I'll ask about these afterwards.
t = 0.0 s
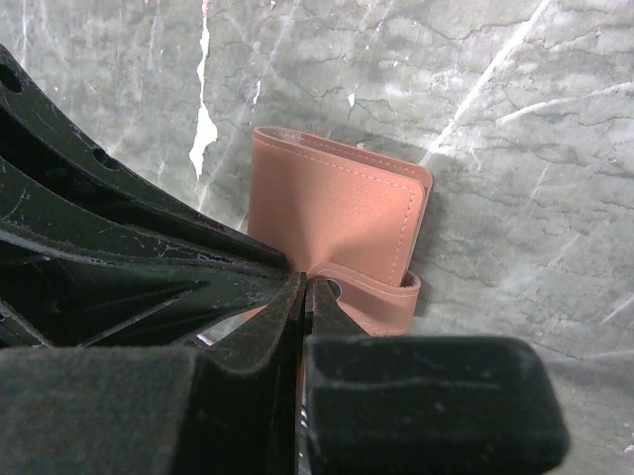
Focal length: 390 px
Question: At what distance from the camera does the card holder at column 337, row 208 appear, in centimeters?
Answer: 14.4

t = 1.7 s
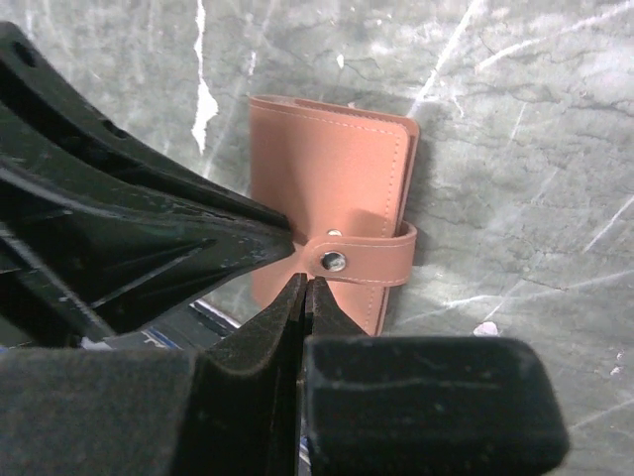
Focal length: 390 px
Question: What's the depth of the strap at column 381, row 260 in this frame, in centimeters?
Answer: 14.9

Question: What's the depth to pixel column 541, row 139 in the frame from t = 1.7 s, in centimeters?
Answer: 12.7

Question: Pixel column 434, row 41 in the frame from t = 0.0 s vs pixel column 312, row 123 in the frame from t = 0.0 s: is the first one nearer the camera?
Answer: Yes.

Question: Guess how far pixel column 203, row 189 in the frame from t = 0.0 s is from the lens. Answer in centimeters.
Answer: 21.1

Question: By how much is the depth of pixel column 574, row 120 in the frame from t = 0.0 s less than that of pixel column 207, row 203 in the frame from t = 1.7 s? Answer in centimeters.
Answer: 4.0

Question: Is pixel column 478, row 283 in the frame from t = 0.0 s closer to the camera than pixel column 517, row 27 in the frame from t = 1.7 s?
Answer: No.

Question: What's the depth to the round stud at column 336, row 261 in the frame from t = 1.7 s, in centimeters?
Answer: 15.7

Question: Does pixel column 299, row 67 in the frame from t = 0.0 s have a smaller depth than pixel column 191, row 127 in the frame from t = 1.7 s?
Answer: Yes.

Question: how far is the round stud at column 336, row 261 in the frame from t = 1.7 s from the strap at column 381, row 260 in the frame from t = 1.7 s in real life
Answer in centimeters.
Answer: 1.9

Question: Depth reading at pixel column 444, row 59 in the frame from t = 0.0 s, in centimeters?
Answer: 12.6

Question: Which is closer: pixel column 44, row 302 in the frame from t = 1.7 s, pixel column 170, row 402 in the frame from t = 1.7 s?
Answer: pixel column 170, row 402 in the frame from t = 1.7 s

